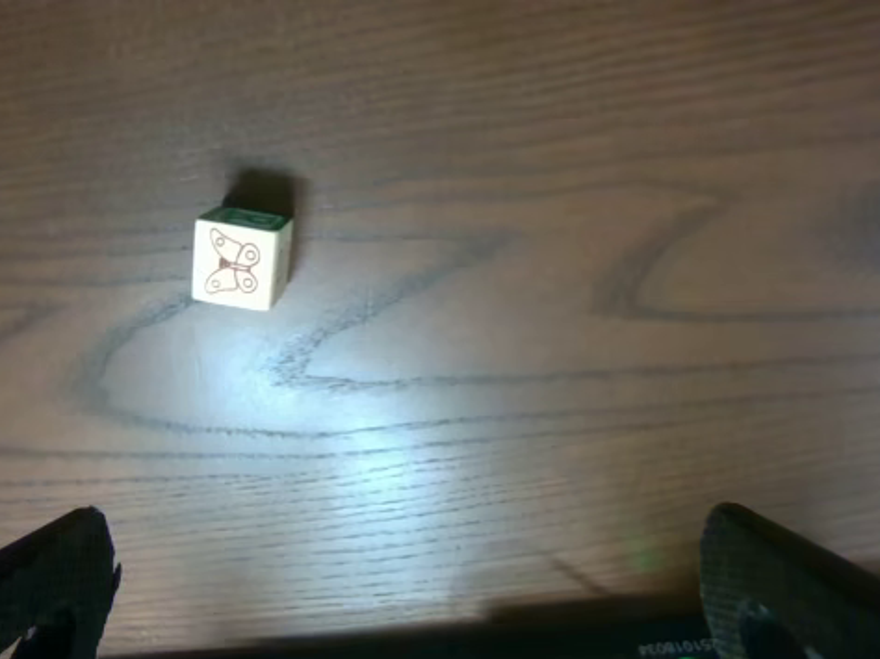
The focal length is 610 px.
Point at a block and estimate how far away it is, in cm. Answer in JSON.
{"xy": [244, 238], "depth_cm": 21.3}
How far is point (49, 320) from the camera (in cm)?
26.0
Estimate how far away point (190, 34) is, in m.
0.218
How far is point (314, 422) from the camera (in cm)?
27.3
